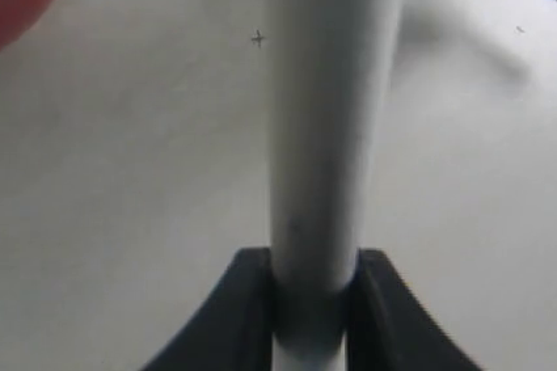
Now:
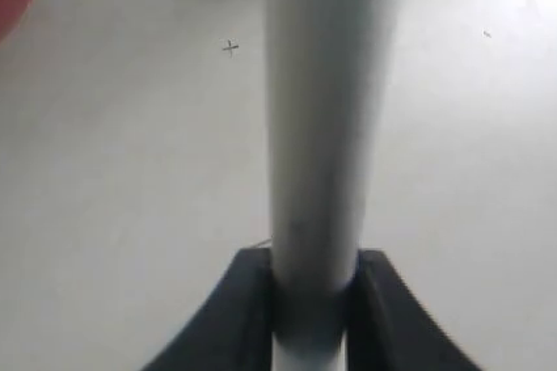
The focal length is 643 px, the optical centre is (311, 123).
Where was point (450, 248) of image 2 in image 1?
[476, 248]
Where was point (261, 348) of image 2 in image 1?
on the gripper
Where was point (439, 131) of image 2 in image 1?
[469, 129]
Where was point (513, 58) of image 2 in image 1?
[546, 55]
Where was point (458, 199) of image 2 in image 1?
[485, 199]
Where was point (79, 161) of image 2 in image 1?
[105, 151]
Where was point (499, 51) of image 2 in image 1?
[533, 48]
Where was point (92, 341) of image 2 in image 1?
[114, 333]
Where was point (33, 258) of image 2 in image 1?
[57, 248]
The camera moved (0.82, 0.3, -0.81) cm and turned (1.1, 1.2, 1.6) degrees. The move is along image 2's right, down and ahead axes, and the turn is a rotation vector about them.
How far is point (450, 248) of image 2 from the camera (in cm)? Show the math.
In image 1: (476, 248)
Lens distortion: small
With the camera's turn undone = (476, 248) rotated by (-1.1, -1.2, -1.6) degrees = (466, 256)
Parallax in x = 466 − 450 = 16 px
Pixels from centre = 466 − 311 = 155 px
Depth = (focal length × move right − pixels from centre × move ahead) / parallax = (643 × 0.82 − 155 × (-0.81)) / 16 = (527.26 − (-125.55)) / 16 = 652.81 / 16 = 40.8 cm
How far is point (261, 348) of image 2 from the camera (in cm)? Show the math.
In image 1: it moves with the camera, so can't triangulate
Depth ≈ 9.2 cm
